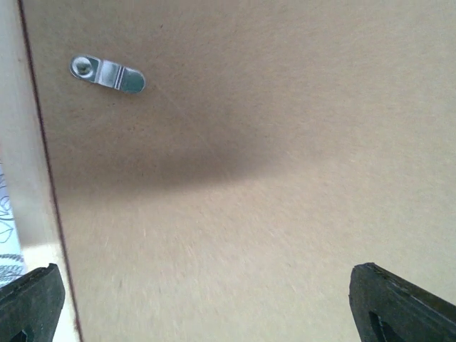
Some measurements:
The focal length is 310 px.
1. Measure longest side of the small metal clip at (100,71).
1.1 in.
2. Camera distance of the small metal clip at (100,71)?
a. 4.7 in
b. 3.2 in
c. 1.4 in
d. 2.1 in
a. 4.7 in
